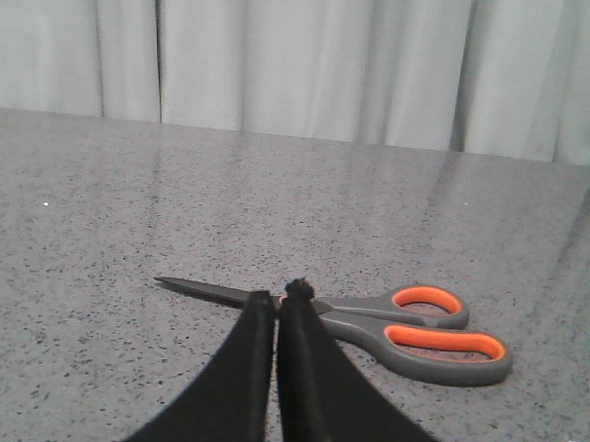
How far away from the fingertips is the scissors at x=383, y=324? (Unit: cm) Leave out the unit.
16.5
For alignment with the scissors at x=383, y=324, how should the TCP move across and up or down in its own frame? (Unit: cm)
right by 5.9 and down by 9.1
